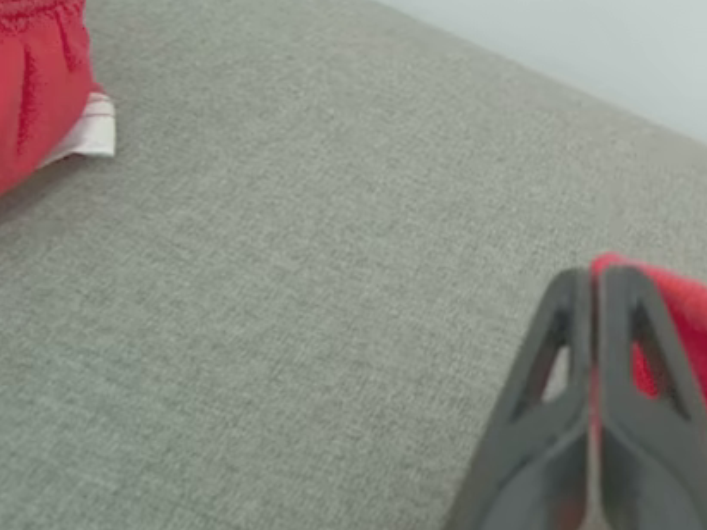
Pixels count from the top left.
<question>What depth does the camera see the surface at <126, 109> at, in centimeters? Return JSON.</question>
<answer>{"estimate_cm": 28.3}</answer>
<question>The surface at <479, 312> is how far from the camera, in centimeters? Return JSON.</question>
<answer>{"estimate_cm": 23.7}</answer>
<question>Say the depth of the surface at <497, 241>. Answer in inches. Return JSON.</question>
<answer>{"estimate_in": 10.4}</answer>
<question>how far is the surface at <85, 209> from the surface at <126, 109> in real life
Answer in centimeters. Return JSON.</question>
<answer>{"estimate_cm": 5.0}</answer>
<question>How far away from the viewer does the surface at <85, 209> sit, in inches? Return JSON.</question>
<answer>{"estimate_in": 9.7}</answer>
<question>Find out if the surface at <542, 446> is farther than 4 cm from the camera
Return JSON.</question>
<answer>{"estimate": true}</answer>
